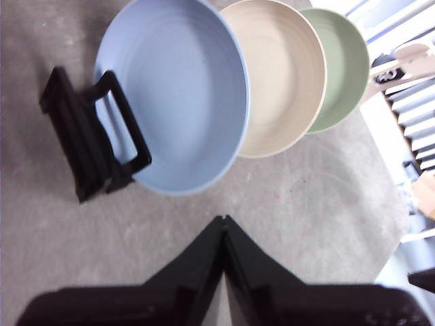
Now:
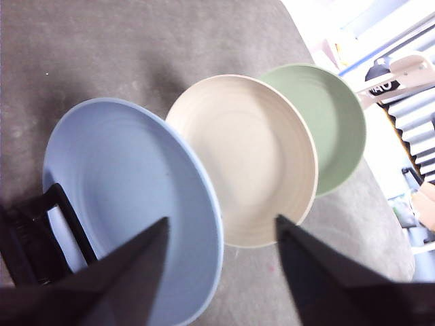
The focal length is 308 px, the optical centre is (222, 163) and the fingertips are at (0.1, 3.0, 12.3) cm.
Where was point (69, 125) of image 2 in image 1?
[126, 17]
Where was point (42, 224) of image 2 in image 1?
[92, 113]
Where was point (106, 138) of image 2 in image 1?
[154, 32]
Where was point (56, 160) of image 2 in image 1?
[108, 54]
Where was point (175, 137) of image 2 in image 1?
[224, 23]
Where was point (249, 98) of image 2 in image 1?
[271, 24]
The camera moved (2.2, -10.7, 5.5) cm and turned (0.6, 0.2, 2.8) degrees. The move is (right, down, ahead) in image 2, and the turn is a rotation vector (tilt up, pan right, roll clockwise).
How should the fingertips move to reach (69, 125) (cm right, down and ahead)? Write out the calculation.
Match in image 1: (126, 17)
Lens distortion: small
Corrected for the turn = (126, 17) rotated by (-0.6, -0.2, -2.8) degrees = (118, 26)
Disparity in y = 26 − 125 = -99 px
Pixels from centre = 26 − 163 = -137 px
Depth = (focal length × move down − pixels from centre × move ahead) / disparity = (308 × (-10.7) − (-137) × 5.5) / (-99) = (-3295.6 − (-753.5)) / (-99) = -2542.1 / (-99) = 25.7 cm
Right of the camera = (x − centre x) × depth / focal length = (69 − 222) × 25.7 / 308 = -12.8 cm
Down from the camera = (y − centre y) × depth / focal length = (125 − 163) × 25.7 / 308 = -3.2 cm
Offset = (right, down, depth) − fingertips = (-12.8, -3.2, 25.7) − (0.1, 3.0, 12.3) = (-12.9, -6.2, 13.4) cm
Between the fingers? no
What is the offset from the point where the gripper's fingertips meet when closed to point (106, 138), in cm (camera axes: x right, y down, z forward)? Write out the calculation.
Match in image 1: (154, 32)
Lens distortion: small
Corrected for the turn = (154, 32) rotated by (-0.6, -0.2, -2.8) degrees = (147, 39)
Disparity in y = 39 − 138 = -99 px
Pixels from centre = 39 − 163 = -124 px
Depth = (focal length × move down − pixels from centre × move ahead) / disparity = (308 × (-10.7) − (-124) × 5.5) / (-99) = (-3295.6 − (-682)) / (-99) = -2613.6 / (-99) = 26.4 cm
Right of the camera = (x − centre x) × depth / focal length = (106 − 222) × 26.4 / 308 = -9.9 cm
Down from the camera = (y − centre y) × depth / focal length = (138 − 163) × 26.4 / 308 = -2.1 cm
Offset = (right, down, depth) − fingertips = (-9.9, -2.1, 26.4) − (0.1, 3.0, 12.3) = (-10.0, -5.1, 14.1) cm
Between the fingers? no
